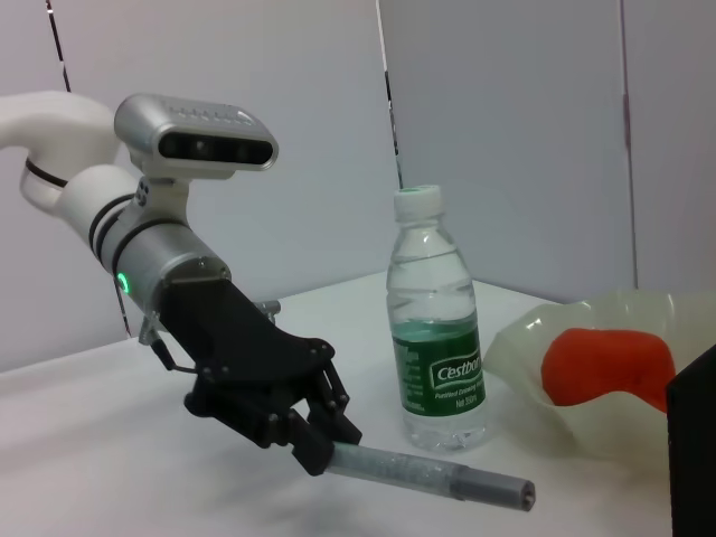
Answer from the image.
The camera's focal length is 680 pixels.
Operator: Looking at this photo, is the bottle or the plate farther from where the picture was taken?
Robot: the plate
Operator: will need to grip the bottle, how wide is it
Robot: 6 cm
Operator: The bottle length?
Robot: 18 cm
